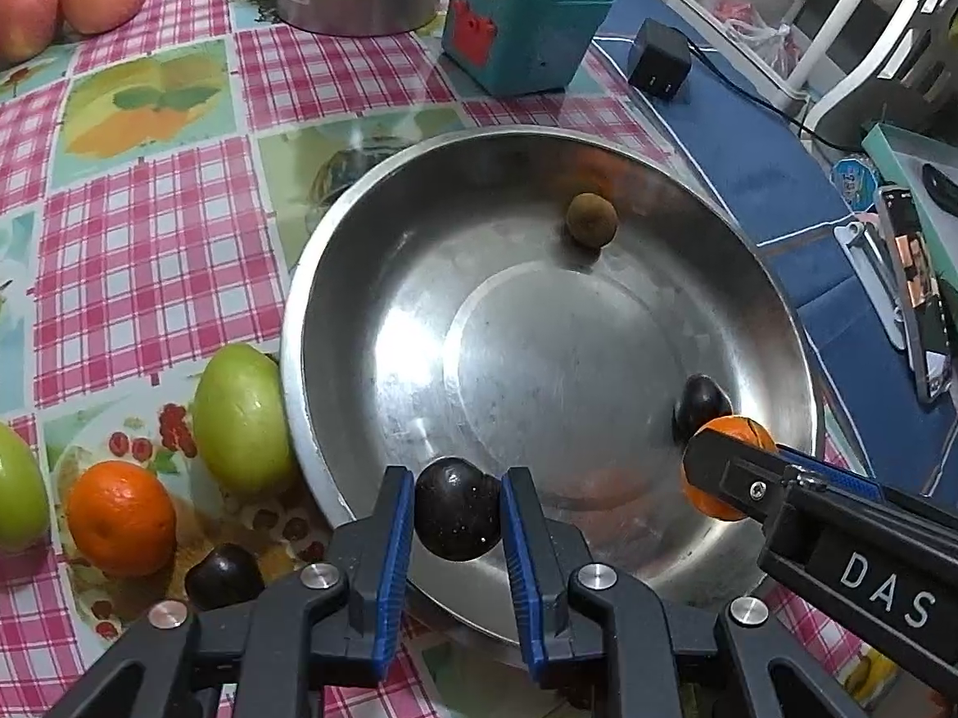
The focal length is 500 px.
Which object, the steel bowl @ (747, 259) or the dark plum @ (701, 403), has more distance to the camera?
Farther: the steel bowl
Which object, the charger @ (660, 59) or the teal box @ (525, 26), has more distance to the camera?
Farther: the charger
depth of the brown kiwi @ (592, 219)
Roughly 22.8cm.
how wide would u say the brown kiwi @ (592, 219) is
About 2.6cm, judging by the image.
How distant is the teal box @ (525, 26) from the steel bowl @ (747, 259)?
17.2cm
